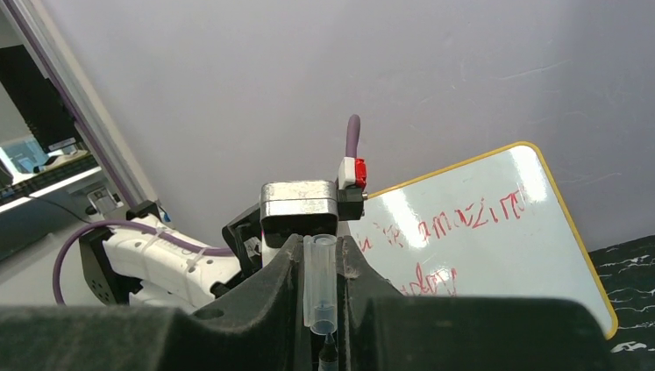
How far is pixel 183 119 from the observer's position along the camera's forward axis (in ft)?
2.223

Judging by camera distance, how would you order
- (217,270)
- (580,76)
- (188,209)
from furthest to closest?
(188,209) > (580,76) > (217,270)

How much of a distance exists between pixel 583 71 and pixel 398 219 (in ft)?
1.198

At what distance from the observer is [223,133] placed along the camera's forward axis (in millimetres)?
677

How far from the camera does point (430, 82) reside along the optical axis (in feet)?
1.984

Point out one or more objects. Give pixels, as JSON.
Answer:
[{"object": "clear greyish pen cap", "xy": [321, 281]}]

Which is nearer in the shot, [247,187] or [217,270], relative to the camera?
[217,270]

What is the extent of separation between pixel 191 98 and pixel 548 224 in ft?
1.932

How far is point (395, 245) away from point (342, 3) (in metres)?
0.375

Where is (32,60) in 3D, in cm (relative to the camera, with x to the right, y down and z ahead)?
(-52.9, -22.3, 70.3)

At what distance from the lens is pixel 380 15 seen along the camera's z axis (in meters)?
0.583

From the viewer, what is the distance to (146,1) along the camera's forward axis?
61.9 centimetres

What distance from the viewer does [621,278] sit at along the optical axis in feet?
1.802

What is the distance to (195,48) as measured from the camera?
0.635 m

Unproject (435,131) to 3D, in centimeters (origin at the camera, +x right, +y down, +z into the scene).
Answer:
(17.9, -9.0, 62.7)

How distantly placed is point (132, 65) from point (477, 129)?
58.7cm

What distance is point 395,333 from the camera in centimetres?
3.2
